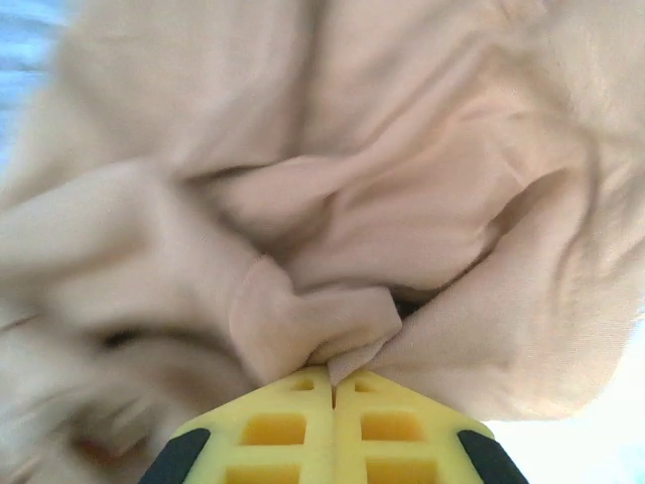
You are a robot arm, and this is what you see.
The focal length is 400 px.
What's the range from the camera to the surface at (483, 400), in mm? Reply in plain English.

Estimated at 106 millimetres.

Find the depth of the surface at (78, 310). Report lengths in mm. Reply in plain English.

Depth: 112 millimetres.

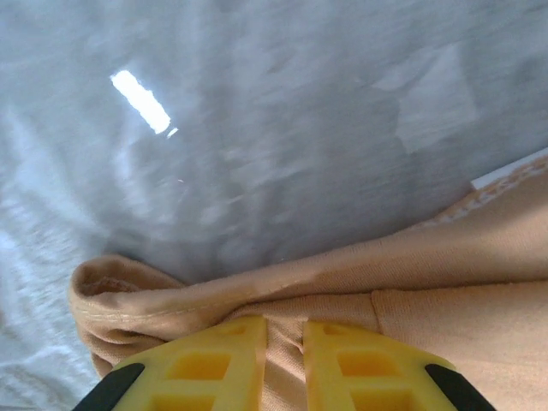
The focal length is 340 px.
What's the range from the camera to the surface at (193, 138), in mm? Reply in plain English.

Estimated at 65 millimetres.

Find the depth of the surface at (514, 334). Report lengths in mm. Reply in plain English.

Depth: 74 millimetres.

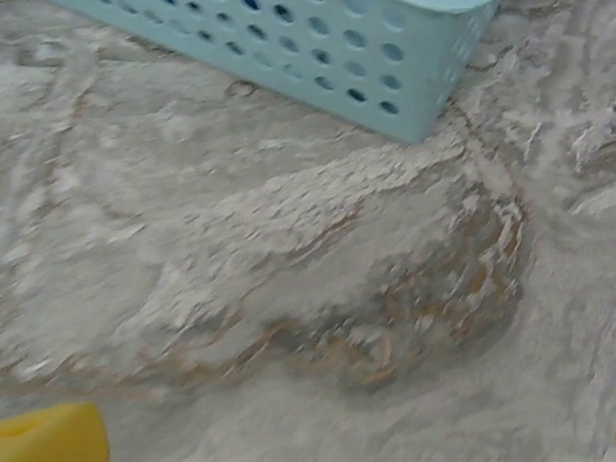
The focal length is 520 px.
What's the range from the camera to the surface at (27, 370), in mm? Reply in plain English.

Estimated at 196 millimetres.

Find the depth of the surface at (466, 62). Report lengths in mm. Reply in plain English.

Depth: 241 millimetres.

